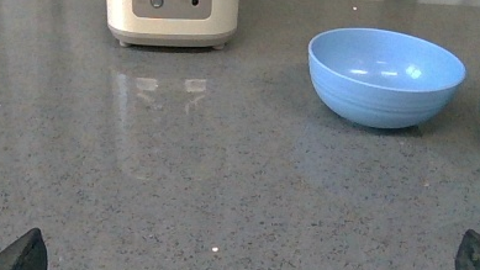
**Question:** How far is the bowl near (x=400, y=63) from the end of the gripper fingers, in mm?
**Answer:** About 435 millimetres

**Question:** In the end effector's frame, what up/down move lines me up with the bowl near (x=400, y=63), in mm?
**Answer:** 103 millimetres down

